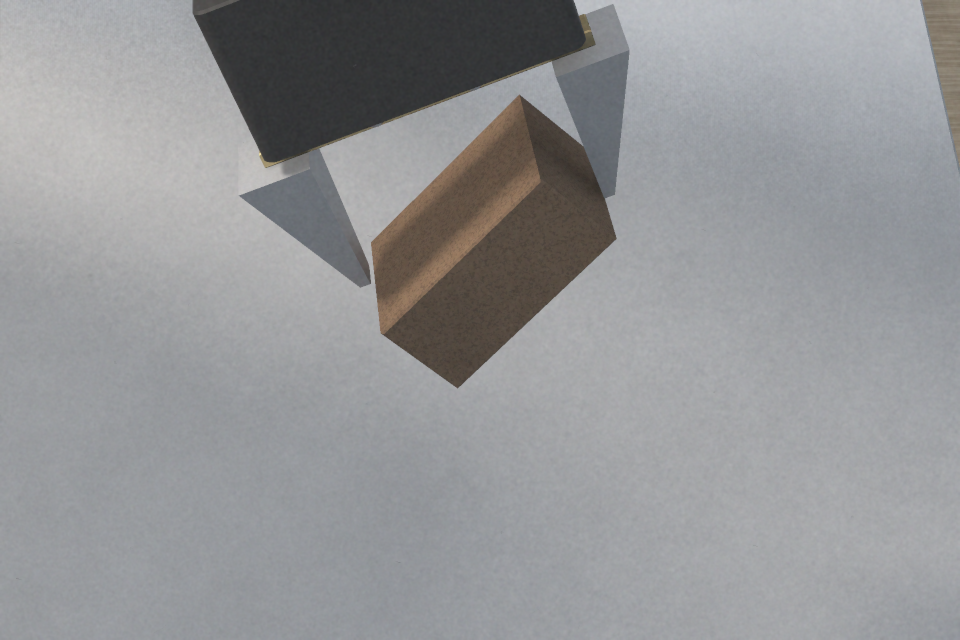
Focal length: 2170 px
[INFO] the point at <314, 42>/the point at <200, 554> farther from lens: The point at <200, 554>
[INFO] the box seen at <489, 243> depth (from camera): 28.0 inches
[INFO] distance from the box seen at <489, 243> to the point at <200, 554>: 9.1 inches
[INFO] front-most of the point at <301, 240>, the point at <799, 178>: The point at <301, 240>
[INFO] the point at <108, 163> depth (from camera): 37.2 inches
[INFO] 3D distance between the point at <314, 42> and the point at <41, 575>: 11.3 inches
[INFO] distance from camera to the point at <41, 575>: 33.8 inches
